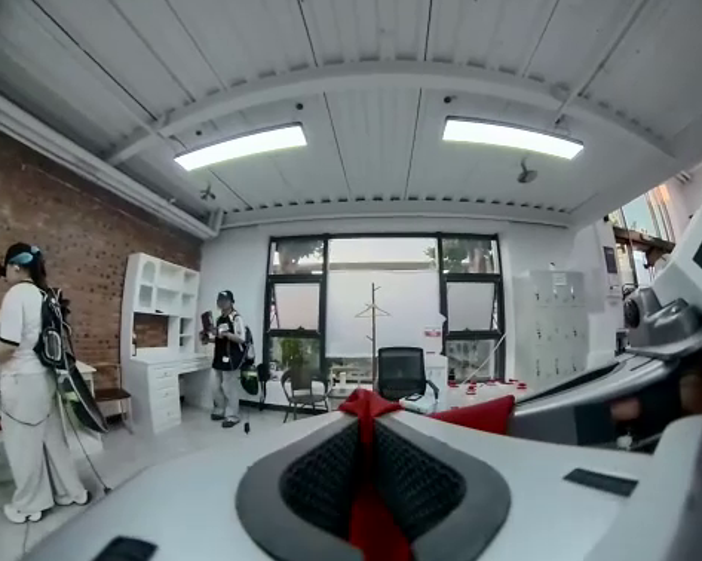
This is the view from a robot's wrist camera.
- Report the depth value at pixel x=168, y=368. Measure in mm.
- It's 1866 millimeters away.
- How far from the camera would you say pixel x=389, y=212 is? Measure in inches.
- Approximately 112.7 inches.
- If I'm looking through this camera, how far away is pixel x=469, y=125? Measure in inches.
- 48.6 inches or so.
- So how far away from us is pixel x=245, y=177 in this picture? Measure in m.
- I'd say 2.417 meters.
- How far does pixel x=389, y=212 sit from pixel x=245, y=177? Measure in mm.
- 1809 millimeters
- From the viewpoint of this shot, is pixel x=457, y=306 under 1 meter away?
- nope
